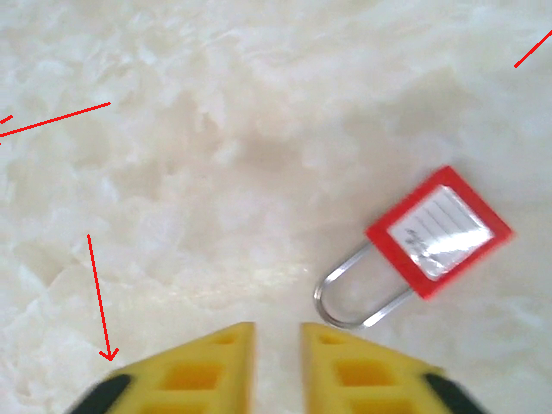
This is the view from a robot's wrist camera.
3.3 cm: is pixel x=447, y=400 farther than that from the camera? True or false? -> true
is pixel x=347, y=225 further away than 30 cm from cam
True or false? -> false
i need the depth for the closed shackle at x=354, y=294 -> around 16.8 cm
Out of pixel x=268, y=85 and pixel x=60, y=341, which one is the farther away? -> pixel x=60, y=341
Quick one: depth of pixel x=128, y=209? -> around 20.3 cm
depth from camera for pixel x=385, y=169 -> around 16.5 cm
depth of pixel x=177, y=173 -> around 19.4 cm
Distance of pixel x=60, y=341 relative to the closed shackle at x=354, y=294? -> around 19.0 cm
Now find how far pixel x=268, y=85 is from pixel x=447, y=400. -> around 16.1 cm
